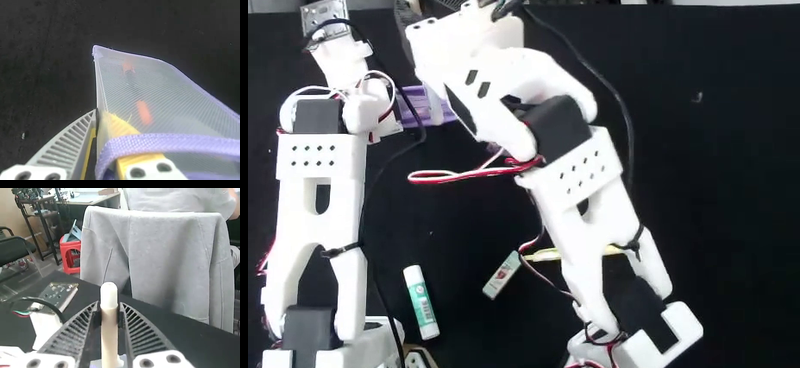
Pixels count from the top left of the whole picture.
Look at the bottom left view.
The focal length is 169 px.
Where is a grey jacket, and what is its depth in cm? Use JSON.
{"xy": [169, 255], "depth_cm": 51.6}
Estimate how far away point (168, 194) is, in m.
0.627
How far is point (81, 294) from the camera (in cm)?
54.9
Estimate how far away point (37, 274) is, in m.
1.657
